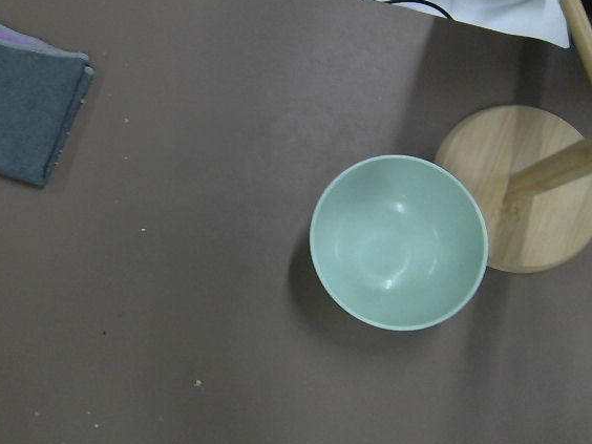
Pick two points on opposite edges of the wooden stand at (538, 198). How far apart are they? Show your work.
Actual span ≈ 14.5 cm
Edge pixels: (492, 108), (569, 257)
Span in the image = √((569 − 492)² + (257 − 108)²) = 168 px
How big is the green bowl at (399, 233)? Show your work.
Actual span ≈ 13.4 cm
Edge pixels: (310, 242), (487, 242)
Span in the image = 487 − 310 = 177 px
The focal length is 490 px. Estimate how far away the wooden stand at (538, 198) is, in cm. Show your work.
Depth = focal length × actual span ÷ span in the image = 490 × 14.5 ÷ 168 = 42.3 cm
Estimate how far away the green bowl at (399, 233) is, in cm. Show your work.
Depth = focal length × actual span ÷ span in the image = 490 × 13.4 ÷ 177 = 37.1 cm
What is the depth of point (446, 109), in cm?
44.4
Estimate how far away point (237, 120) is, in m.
0.440
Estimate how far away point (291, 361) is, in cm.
40.5
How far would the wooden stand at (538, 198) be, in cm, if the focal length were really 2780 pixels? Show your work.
Depth = focal length × actual span ÷ span in the image = 2780 × 14.5 ÷ 168 = 239.9 cm
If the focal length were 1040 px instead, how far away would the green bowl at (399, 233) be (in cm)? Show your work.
Depth = focal length × actual span ÷ span in the image = 1040 × 13.4 ÷ 177 = 78.7 cm
